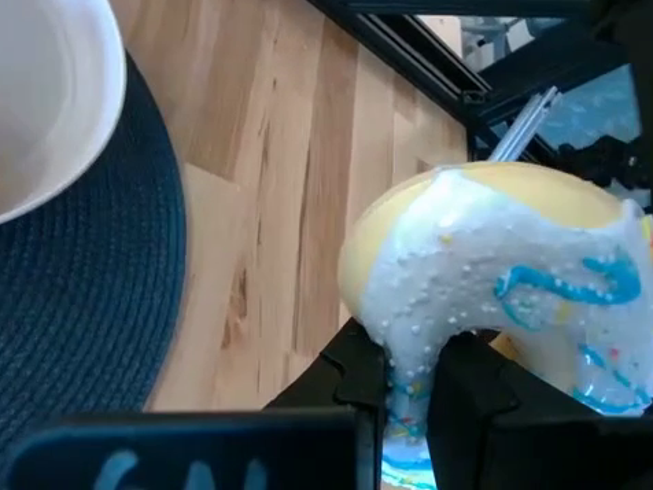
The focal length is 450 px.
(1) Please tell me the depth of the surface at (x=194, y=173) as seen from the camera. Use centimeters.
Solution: 28.8 cm.
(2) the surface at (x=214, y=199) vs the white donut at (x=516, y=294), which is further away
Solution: The surface at (x=214, y=199).
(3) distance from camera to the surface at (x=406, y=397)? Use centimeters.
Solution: 8.2 cm.
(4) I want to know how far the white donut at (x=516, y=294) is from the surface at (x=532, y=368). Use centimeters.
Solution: 1.9 cm.
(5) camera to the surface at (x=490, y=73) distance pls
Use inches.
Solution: 21.2 in.
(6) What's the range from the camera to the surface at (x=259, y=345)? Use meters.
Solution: 0.286 m.
